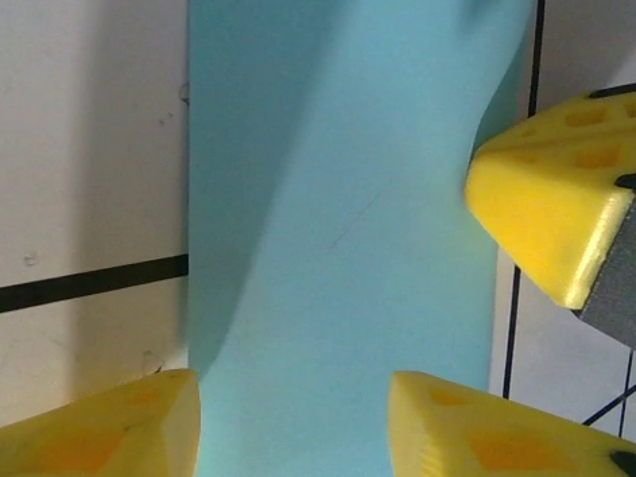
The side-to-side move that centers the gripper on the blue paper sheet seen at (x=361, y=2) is 15 millimetres right.
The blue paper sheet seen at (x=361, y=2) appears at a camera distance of 110 millimetres.
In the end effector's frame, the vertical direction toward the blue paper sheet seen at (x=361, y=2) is up.
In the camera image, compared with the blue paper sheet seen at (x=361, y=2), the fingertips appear lower.
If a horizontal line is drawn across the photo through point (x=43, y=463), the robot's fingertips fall above it.
